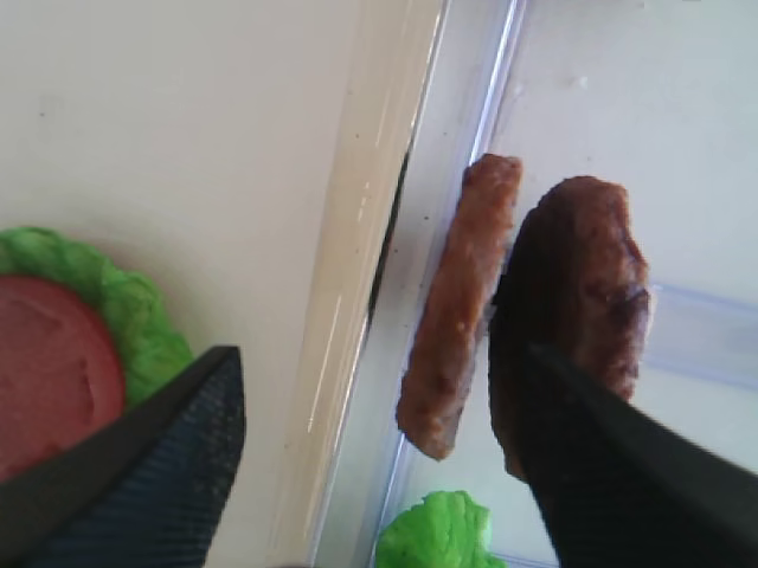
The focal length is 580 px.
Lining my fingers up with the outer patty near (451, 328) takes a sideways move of 16 mm right.
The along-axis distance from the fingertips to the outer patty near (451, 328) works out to 11 mm.
